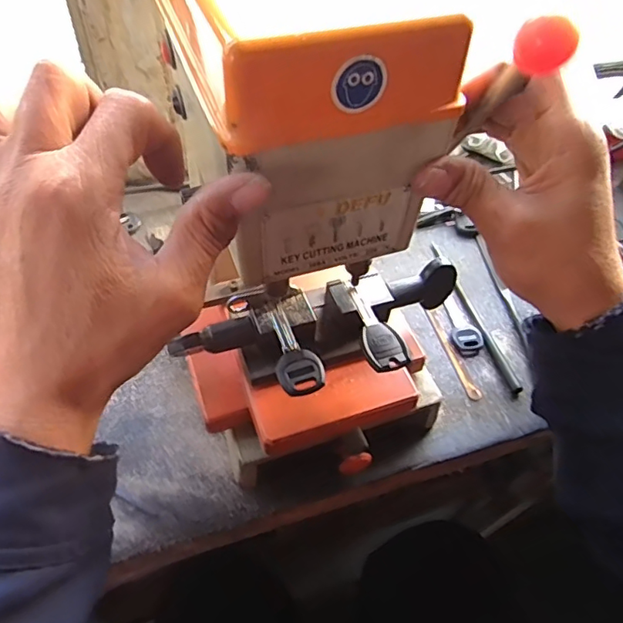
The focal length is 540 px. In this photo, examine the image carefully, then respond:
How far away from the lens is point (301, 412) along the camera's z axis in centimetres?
33.0

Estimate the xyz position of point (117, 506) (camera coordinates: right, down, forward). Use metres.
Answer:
(-0.133, 0.134, 0.367)

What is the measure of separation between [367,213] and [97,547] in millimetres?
202

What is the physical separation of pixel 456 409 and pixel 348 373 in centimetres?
12.3

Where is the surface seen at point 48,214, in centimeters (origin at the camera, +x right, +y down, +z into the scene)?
(-9.7, -3.6, 19.8)

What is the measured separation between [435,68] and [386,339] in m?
0.159

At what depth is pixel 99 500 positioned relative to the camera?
0.232 meters

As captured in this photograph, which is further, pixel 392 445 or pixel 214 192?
pixel 392 445

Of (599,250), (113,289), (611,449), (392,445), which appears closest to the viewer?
(113,289)

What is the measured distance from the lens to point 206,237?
21.6cm

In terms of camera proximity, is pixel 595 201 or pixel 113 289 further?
pixel 595 201

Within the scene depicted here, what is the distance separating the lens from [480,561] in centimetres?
64.0

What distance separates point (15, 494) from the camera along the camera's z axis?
0.203 m

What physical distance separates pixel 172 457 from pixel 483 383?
9.92 inches

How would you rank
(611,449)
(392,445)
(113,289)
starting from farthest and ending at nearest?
1. (392,445)
2. (611,449)
3. (113,289)

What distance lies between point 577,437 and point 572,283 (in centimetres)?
10.6

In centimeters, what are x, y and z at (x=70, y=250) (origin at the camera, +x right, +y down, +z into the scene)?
(-9.0, -2.3, 20.1)

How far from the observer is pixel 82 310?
0.205 m

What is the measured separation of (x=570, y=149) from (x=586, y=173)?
13mm

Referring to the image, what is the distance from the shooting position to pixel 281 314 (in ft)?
1.117

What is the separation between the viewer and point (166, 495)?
0.375 m

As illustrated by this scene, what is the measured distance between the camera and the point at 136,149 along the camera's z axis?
218mm
